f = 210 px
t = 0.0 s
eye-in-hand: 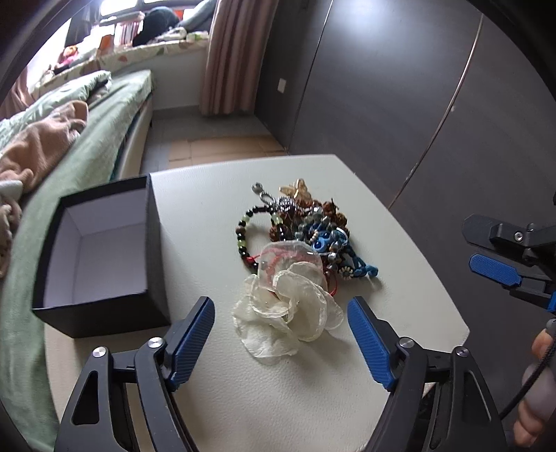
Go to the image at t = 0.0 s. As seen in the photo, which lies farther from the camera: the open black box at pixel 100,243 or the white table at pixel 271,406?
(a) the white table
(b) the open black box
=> (b) the open black box
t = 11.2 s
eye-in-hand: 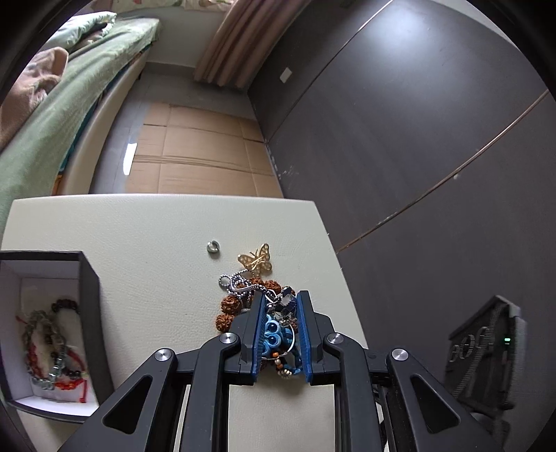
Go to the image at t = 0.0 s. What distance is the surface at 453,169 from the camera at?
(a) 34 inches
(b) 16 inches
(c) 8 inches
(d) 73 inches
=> (b) 16 inches
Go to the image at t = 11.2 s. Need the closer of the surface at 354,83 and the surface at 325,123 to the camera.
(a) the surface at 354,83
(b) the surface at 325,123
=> (a) the surface at 354,83
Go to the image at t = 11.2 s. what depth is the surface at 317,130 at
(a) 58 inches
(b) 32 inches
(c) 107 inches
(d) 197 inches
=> (b) 32 inches
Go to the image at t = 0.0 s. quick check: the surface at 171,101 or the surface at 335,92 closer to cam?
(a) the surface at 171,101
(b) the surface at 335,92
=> (b) the surface at 335,92
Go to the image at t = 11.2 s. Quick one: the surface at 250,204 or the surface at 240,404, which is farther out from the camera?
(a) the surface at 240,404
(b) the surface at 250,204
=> (b) the surface at 250,204
